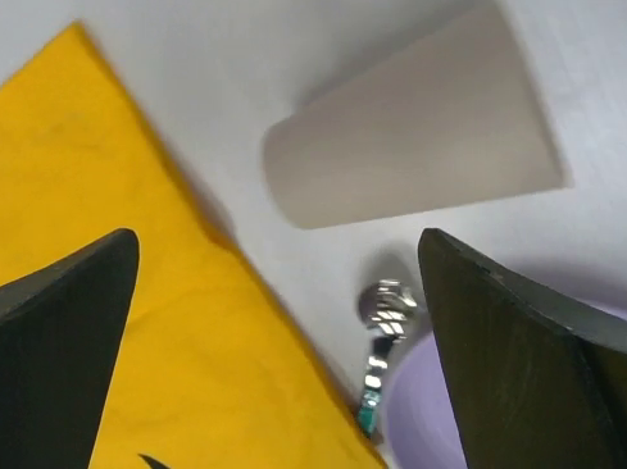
(1) Find the distance between the lilac plate at pixel (x=419, y=427) and the camera. [cm] Use a full sentence.
Solution: Looking through the camera, the lilac plate at pixel (x=419, y=427) is about 33.2 cm away.
(2) Looking at the image, how far left or right of the fingertips is the lilac plate at pixel (x=419, y=427) in cm? Use a full sentence.
Solution: I need to move sideways to line up with the lilac plate at pixel (x=419, y=427), and the move is 9.1 cm to the right.
